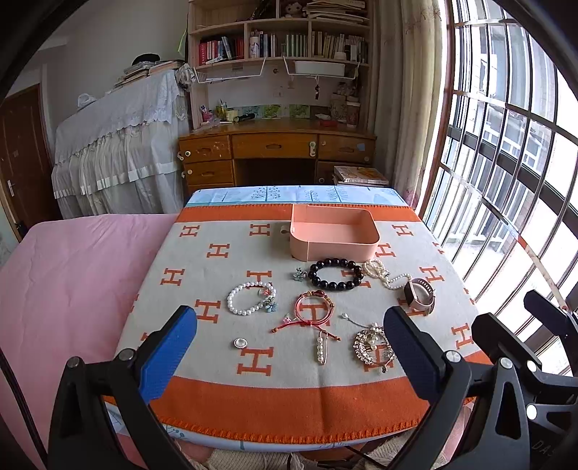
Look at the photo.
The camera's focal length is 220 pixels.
The point at column 230, row 250 appears at a camera distance of 44.8 centimeters.
Between the point at column 182, row 294 and the point at column 271, row 162, the nearer to the camera turns out to be the point at column 182, row 294.
From the camera's viewpoint, the farther of the point at column 340, row 227 and the point at column 191, row 99 is the point at column 191, row 99.
The distance between the lens and the point at column 116, row 243 is 65.3 centimeters.
The range from the camera to the point at column 353, row 81 is 121.2 centimeters.
